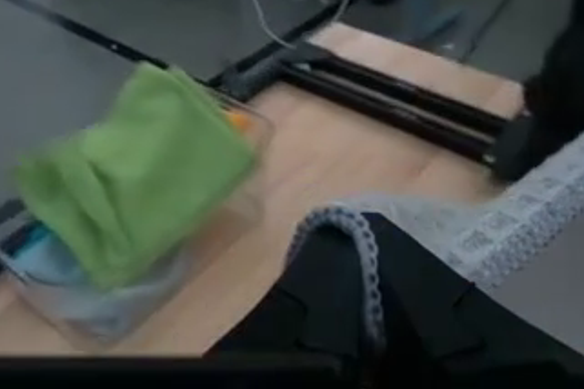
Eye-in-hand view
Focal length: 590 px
**Would you say the green towel at pixel [130, 182] is wider than 280 mm? Return a boolean.**
False

